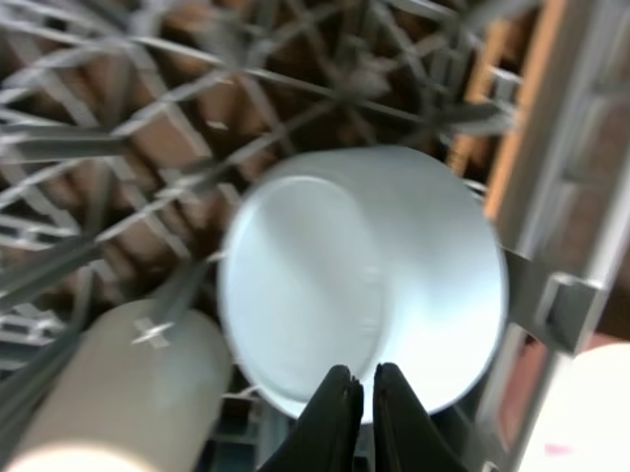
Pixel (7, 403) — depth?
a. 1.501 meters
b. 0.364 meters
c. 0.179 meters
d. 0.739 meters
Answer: c
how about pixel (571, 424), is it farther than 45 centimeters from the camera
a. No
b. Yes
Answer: a
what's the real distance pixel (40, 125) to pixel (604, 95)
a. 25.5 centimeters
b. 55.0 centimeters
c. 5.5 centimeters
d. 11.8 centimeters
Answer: a
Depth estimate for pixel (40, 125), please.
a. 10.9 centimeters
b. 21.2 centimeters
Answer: b
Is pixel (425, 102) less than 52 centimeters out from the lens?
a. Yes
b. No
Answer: a
